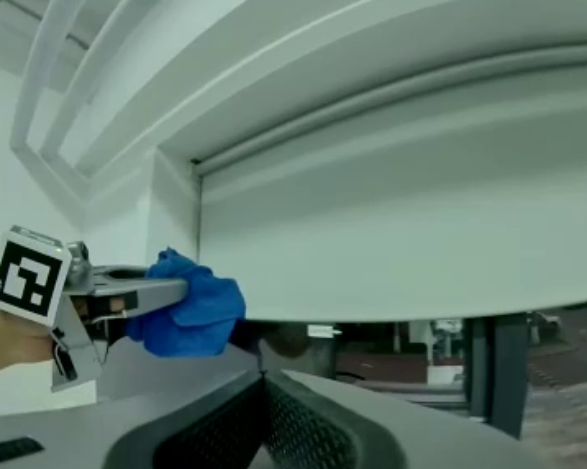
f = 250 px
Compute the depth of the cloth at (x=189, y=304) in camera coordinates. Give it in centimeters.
25.8cm
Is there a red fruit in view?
No
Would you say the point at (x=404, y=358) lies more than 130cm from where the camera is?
No
